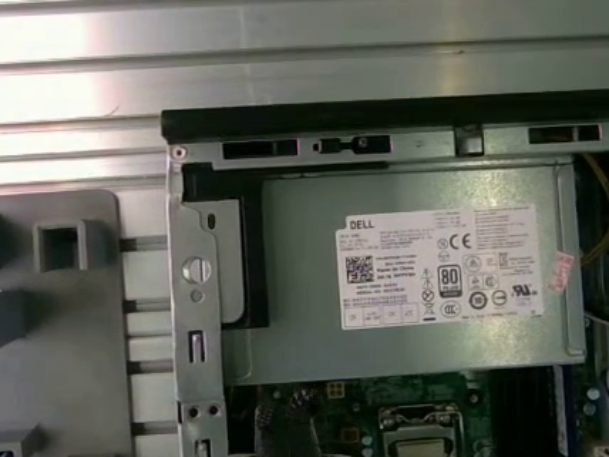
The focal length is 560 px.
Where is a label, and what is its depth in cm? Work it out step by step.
Location: (426, 265)
Edges: (339, 273), (538, 259)
Apparent size = sqrt((538 - 339)^2 + (273 - 259)^2) = 199 px
Physical size ≈ 7.6 cm
Distance from the camera = focal length * physical size / apparent size = 560 * 7.6 / 199 = 21.4 cm
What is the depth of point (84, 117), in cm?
36.8
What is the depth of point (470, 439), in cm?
34.9
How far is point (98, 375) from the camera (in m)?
0.358
